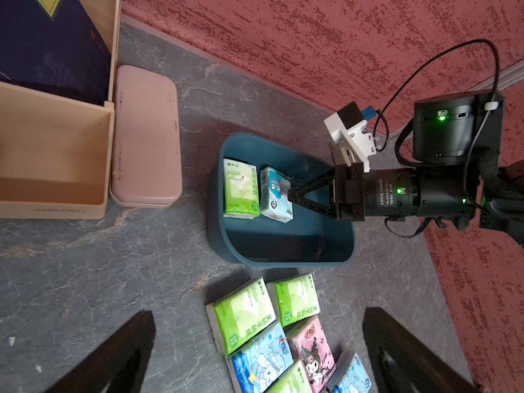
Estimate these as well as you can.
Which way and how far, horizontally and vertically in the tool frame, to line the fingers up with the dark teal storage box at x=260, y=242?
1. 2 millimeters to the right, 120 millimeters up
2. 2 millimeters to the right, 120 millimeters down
2
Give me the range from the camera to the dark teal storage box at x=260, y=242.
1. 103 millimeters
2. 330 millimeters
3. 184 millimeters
2
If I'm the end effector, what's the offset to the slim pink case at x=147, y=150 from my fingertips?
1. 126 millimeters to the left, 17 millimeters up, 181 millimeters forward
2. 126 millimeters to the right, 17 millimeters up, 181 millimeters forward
1
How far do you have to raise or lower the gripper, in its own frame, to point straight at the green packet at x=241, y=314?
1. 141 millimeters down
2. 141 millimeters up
1
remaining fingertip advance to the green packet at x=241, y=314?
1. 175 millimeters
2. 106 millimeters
2
